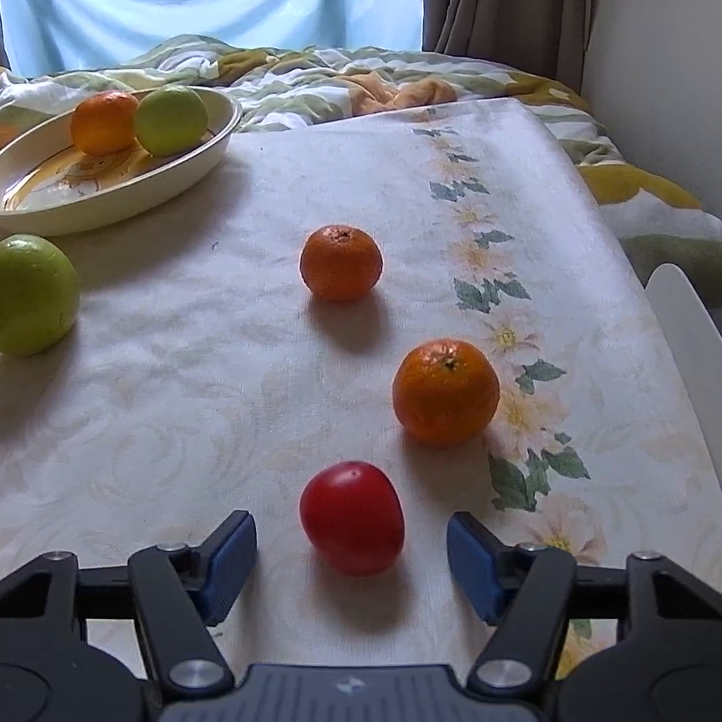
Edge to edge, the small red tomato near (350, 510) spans 2.8cm.
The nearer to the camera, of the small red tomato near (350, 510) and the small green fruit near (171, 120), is the small red tomato.
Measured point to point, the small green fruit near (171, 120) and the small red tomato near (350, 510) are 29.1cm apart.
